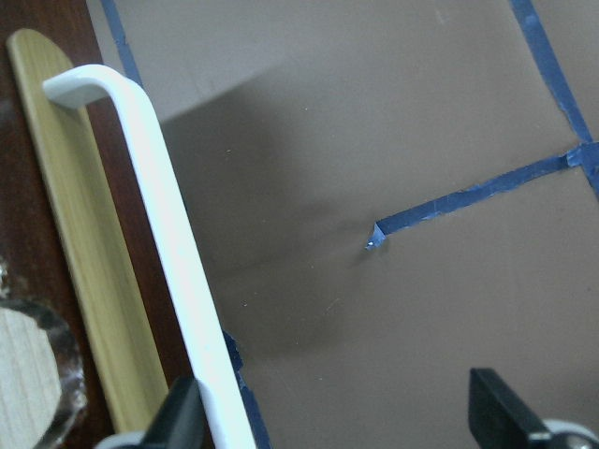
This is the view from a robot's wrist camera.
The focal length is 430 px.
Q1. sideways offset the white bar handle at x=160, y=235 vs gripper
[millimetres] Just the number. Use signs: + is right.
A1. -58

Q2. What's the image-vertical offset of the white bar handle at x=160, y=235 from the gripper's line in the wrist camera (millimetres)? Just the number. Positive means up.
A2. +57

